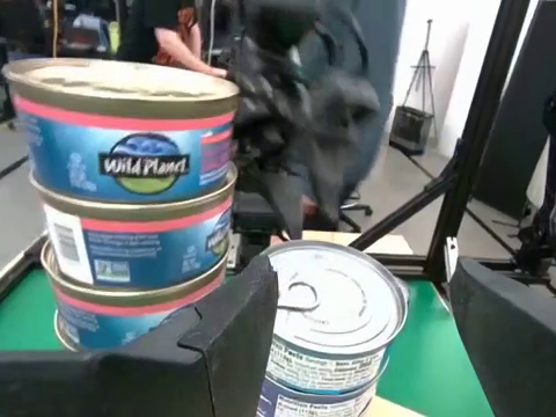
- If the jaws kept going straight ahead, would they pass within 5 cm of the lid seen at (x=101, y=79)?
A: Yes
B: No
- B
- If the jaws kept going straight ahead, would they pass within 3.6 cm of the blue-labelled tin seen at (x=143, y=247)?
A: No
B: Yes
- A
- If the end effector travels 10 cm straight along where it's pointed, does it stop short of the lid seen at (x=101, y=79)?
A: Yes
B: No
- B
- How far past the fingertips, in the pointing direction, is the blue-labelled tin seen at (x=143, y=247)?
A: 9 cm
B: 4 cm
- B
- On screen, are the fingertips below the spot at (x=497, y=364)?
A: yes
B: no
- B
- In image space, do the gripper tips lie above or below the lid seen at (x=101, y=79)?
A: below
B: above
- A
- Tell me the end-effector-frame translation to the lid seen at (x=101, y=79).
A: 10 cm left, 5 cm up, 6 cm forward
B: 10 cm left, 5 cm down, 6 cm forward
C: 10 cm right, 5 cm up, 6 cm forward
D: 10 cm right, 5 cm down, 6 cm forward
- A
